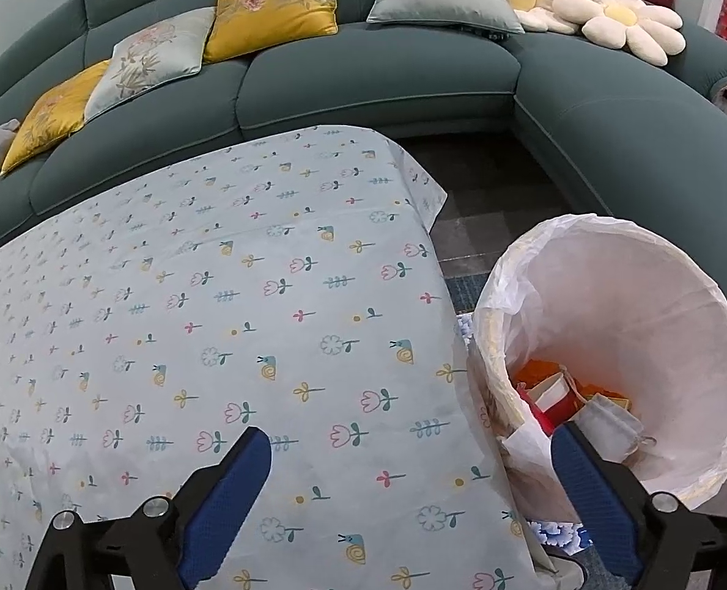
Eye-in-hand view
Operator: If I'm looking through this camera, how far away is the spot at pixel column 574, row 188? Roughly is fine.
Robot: 651 millimetres
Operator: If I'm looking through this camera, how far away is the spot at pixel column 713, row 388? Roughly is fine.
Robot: 213 millimetres
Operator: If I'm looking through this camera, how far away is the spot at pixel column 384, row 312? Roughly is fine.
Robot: 277 millimetres
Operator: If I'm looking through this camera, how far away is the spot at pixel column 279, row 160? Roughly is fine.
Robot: 425 millimetres
